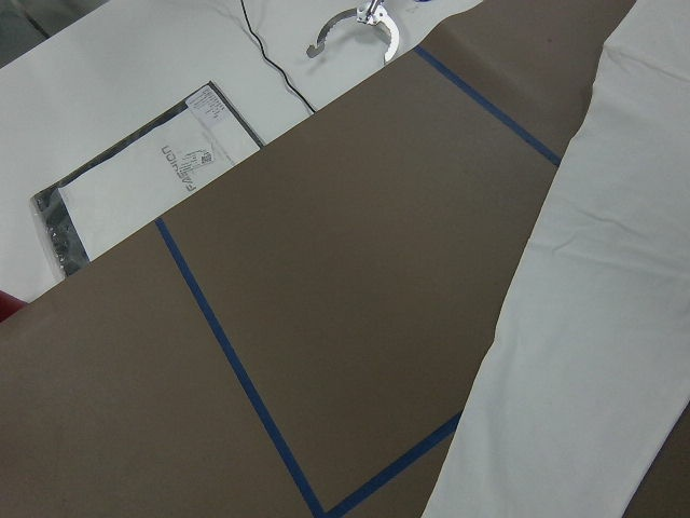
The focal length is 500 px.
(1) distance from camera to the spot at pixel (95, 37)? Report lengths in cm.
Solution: 98.8 centimetres
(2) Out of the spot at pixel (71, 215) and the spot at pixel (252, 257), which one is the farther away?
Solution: The spot at pixel (71, 215)
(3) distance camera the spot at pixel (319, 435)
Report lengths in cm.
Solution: 46.4 centimetres
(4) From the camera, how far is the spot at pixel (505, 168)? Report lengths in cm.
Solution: 55.1 centimetres
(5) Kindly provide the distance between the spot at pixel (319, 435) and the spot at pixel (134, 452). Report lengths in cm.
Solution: 18.9 centimetres
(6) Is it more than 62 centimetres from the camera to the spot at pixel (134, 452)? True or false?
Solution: False
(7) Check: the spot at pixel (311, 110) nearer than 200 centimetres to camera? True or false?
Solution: True
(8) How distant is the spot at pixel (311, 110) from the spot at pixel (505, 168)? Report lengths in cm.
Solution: 36.2 centimetres
